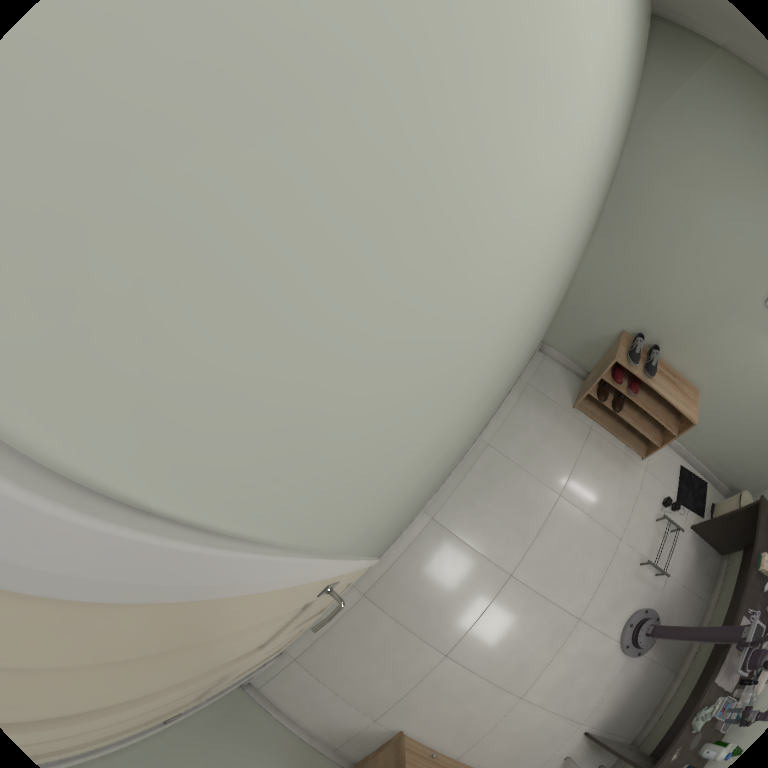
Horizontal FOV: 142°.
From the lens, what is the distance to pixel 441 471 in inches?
41.07

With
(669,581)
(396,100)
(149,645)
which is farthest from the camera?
(669,581)

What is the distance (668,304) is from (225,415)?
7.050ft

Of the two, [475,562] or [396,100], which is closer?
[396,100]

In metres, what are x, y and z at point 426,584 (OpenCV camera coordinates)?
(0.236, 1.114, 1.469)

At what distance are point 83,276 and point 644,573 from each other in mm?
2581

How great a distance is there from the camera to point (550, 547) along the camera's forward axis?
4.975 ft

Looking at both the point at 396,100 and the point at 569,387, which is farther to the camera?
the point at 569,387

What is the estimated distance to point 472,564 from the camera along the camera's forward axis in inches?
59.60

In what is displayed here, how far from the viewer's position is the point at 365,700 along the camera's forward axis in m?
1.079

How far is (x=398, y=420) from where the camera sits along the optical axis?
0.257m

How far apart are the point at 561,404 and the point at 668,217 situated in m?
1.489

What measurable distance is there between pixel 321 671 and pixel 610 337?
2.767 m

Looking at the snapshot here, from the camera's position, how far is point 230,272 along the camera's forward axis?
6.8 cm

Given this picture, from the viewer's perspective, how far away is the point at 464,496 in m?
1.737

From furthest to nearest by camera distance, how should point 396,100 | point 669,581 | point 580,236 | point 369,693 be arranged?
point 669,581, point 369,693, point 580,236, point 396,100

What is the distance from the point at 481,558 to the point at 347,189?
1.882 metres

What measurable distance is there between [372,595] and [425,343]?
172.6cm

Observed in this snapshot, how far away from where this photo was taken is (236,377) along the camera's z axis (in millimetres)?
90

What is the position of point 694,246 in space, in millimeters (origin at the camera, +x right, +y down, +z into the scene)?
(1633, -723, 926)

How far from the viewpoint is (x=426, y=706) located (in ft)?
3.424

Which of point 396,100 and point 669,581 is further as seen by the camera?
point 669,581

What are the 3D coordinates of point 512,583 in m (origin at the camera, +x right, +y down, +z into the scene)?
(0.740, 1.148, 1.427)
